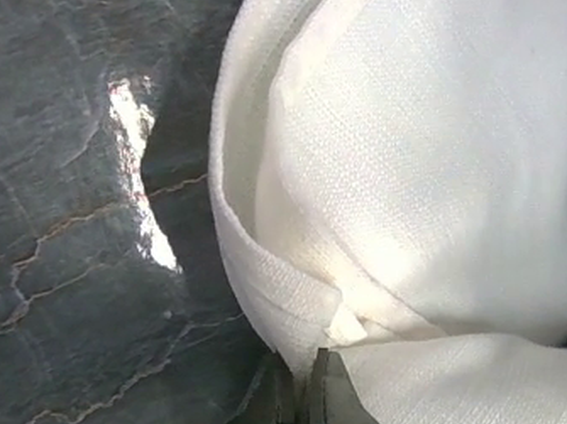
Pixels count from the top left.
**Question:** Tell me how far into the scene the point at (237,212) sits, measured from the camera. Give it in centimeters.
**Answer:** 13.6 centimeters.

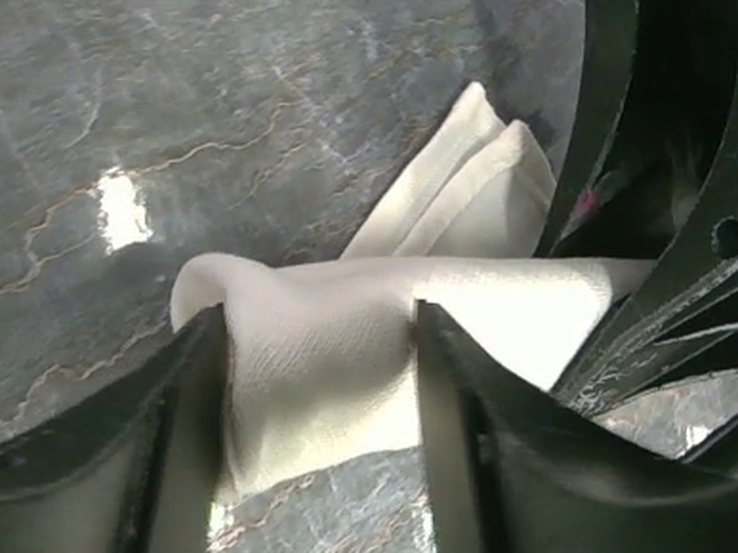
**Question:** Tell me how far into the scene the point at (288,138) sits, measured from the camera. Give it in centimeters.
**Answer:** 18.9 centimeters.

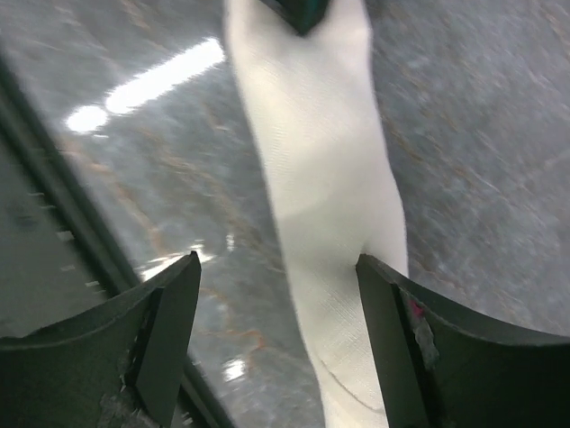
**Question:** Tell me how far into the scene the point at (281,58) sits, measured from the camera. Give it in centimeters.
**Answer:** 15.1 centimeters.

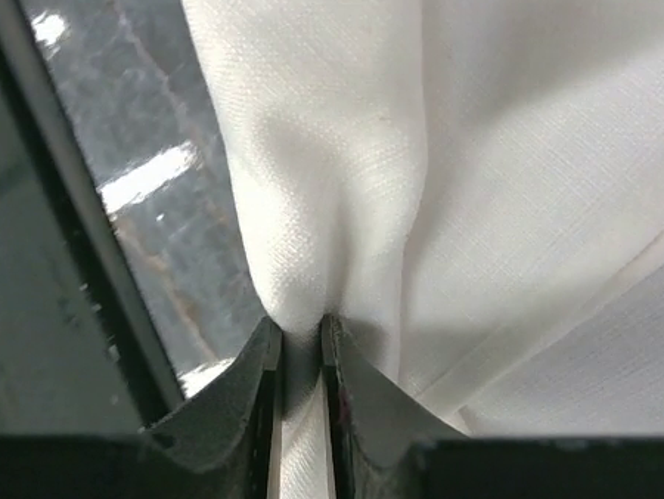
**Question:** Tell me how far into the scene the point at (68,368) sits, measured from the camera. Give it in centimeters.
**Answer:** 21.0 centimeters.

